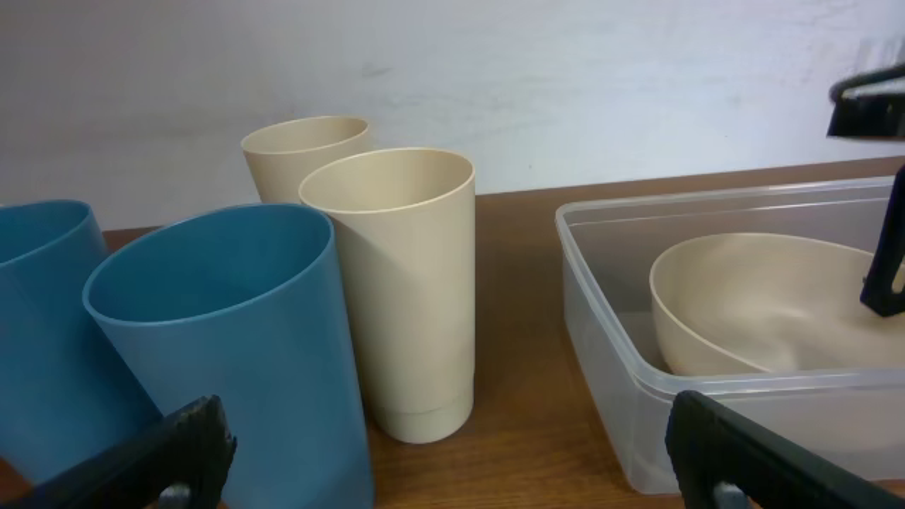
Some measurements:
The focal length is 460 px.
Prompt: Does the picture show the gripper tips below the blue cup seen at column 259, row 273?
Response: Yes.

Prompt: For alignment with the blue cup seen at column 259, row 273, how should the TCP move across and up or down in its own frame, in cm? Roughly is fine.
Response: It's 10 centimeters left and 4 centimeters down in the gripper's frame.

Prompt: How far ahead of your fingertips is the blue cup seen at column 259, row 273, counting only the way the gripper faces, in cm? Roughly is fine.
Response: Something like 14 centimeters.

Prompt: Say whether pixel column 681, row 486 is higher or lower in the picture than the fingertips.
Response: Pixel column 681, row 486 is lower in the picture.

